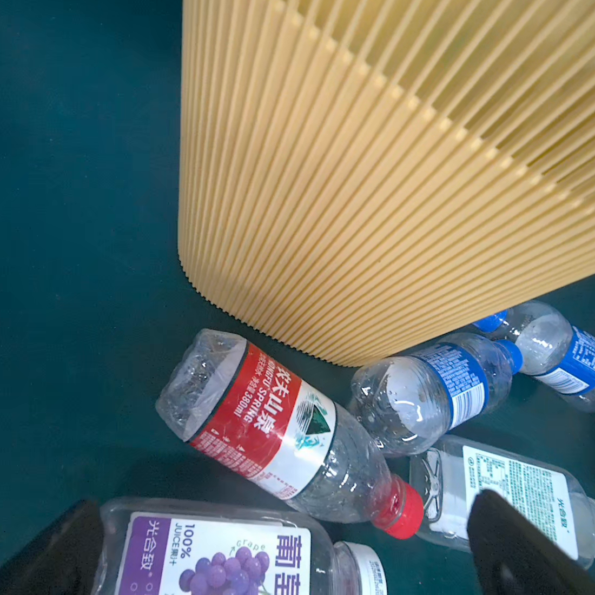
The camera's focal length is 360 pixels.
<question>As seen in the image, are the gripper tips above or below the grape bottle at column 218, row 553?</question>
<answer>The gripper tips appear above the grape bottle at column 218, row 553 in the image.</answer>
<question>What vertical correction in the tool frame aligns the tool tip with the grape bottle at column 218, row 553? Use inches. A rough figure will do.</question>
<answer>It's 4 inches down in the gripper's frame.</answer>
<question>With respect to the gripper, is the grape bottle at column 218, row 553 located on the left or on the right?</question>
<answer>Going by the photo, left.</answer>
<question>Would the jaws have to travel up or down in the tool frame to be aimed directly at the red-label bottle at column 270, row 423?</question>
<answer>It's down in the gripper's frame.</answer>
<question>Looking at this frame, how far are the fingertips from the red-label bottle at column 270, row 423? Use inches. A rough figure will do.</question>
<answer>My estimate: 4 inches.</answer>
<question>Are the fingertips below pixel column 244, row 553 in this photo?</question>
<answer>No.</answer>
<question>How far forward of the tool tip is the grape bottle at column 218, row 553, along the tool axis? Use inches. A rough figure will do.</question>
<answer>Roughly 2 inches ahead of the tips.</answer>
